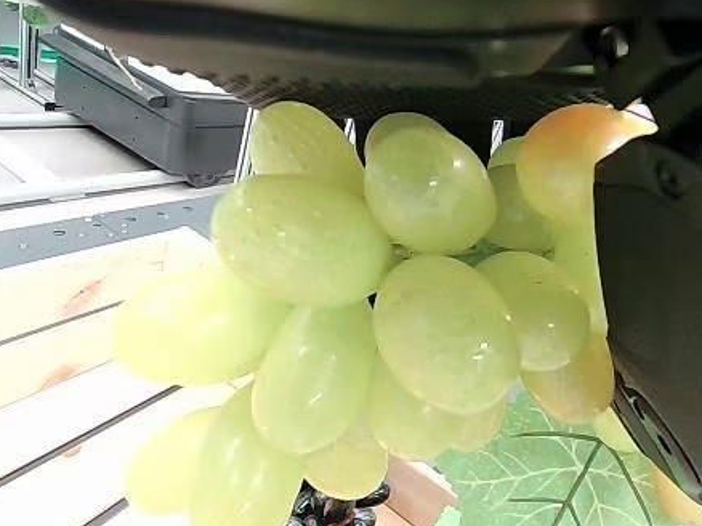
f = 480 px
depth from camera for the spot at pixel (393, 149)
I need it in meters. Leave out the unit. 0.079
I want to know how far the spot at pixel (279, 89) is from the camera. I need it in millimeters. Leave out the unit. 82
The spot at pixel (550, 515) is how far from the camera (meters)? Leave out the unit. 0.109
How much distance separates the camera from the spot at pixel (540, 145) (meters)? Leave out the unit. 0.083
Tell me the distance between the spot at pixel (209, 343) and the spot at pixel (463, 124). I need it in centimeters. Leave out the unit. 6.8
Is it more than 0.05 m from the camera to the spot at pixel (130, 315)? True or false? True.
